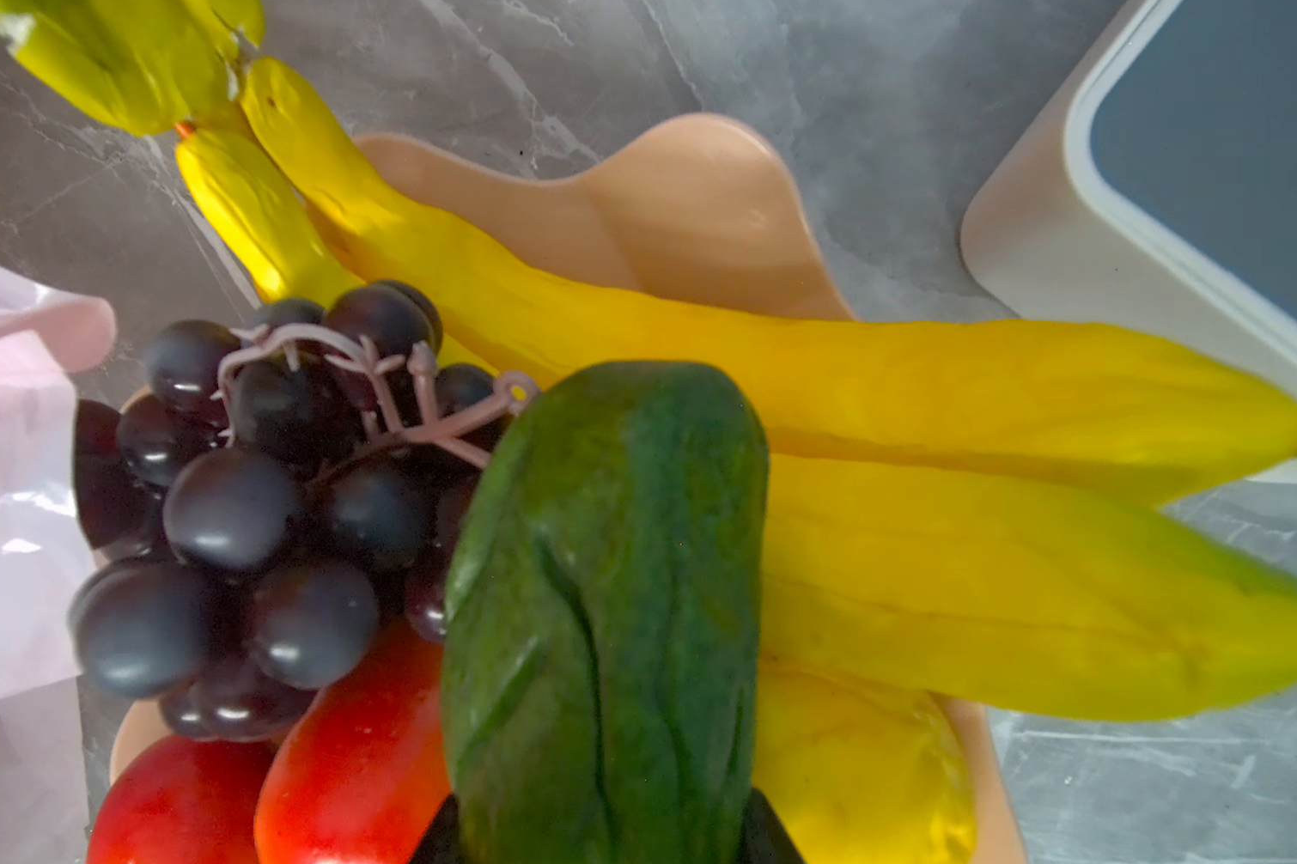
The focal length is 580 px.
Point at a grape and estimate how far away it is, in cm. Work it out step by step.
Position in the image: (234, 509)
Edges: (175, 479), (288, 540)
Span in pixels = √((288 − 175)² + (540 − 479)²) = 128 px
Physical span ≈ 1.9 cm
Depth = focal length × physical span / span in pixels = 580 × 1.9 / 128 = 8.6 cm
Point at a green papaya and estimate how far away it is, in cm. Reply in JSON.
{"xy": [599, 571], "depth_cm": 7.2}
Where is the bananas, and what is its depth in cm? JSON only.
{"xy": [928, 392], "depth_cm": 10.4}
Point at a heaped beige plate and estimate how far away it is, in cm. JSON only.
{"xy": [672, 197], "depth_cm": 14.6}
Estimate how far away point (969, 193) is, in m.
0.185
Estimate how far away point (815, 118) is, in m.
0.192
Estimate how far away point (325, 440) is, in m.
0.099
